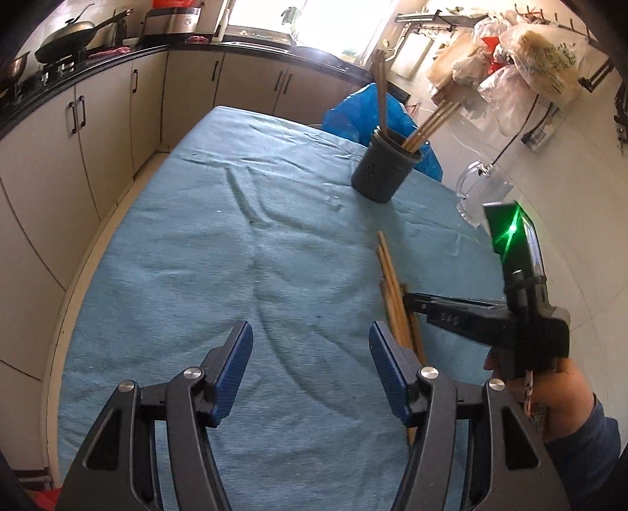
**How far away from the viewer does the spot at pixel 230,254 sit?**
Looks like 8 inches.

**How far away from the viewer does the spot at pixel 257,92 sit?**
Looks like 42 inches.

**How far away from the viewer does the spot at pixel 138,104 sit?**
Looks like 31 inches.

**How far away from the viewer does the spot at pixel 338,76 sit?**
Looks like 40 inches.

